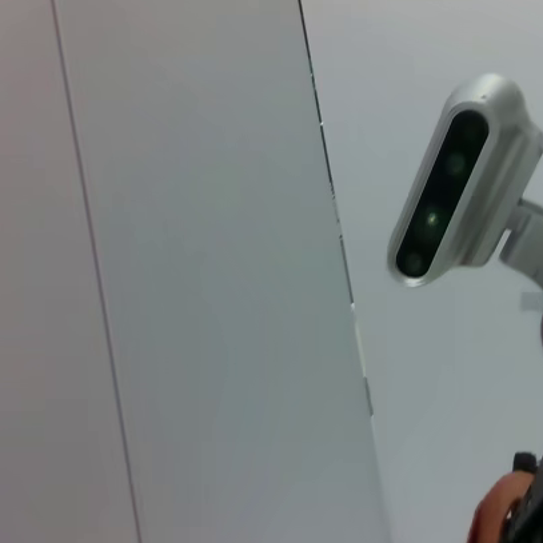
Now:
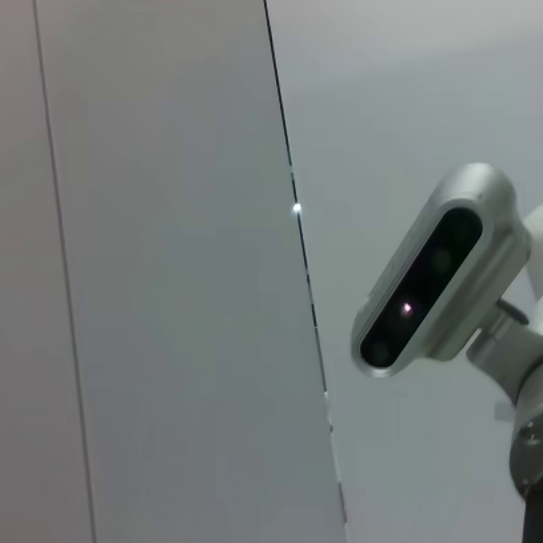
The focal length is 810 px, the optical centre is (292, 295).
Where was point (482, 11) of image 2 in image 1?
out of view
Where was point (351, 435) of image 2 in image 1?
[375, 335]
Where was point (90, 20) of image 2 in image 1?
out of view
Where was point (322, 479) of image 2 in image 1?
[347, 378]
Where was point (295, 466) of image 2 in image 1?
[320, 365]
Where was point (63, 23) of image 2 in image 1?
out of view
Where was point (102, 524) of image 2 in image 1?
[130, 417]
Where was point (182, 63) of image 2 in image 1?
out of view
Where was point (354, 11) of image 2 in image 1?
out of view
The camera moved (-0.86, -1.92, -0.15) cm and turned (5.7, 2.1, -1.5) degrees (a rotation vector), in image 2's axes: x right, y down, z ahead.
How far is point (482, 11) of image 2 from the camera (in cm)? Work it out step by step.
Match in image 1: out of view, so can't triangulate
Depth ≈ 90.8 cm
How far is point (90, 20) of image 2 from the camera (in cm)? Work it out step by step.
Match in image 1: out of view, so can't triangulate
Depth ≈ 69.5 cm
